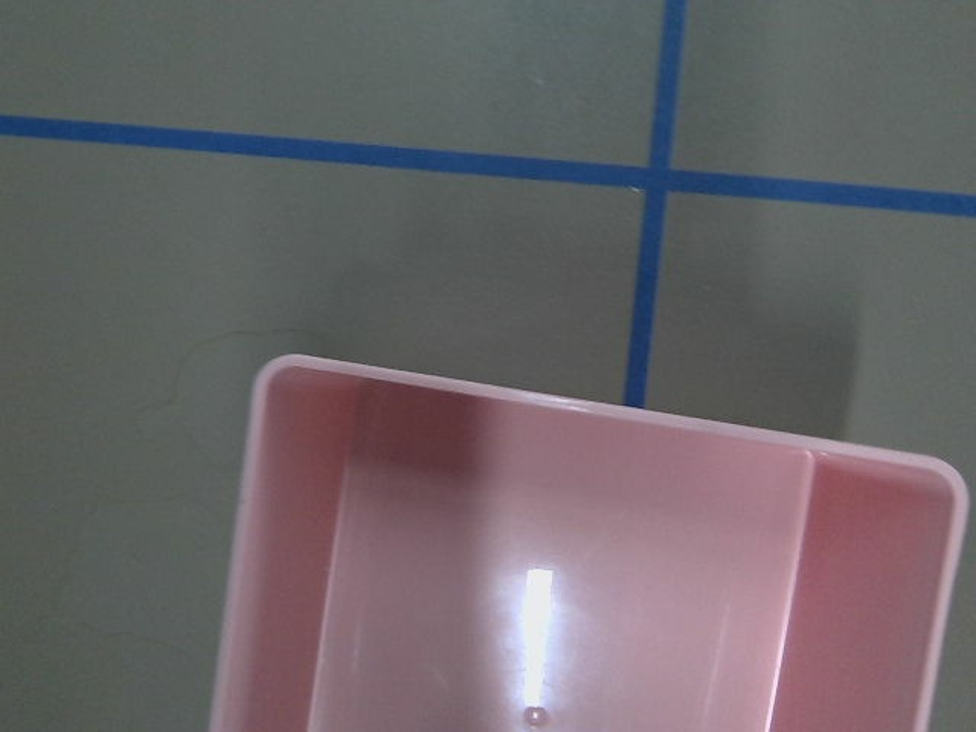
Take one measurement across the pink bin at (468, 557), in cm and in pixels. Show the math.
Physical size ≈ 24.6 cm
Edges: (235, 540), (941, 633)
Size in pixels = √((941 − 235)² + (633 − 540)²) = 712 px
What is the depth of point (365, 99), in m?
0.344
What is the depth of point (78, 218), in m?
0.357
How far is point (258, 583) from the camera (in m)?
0.268
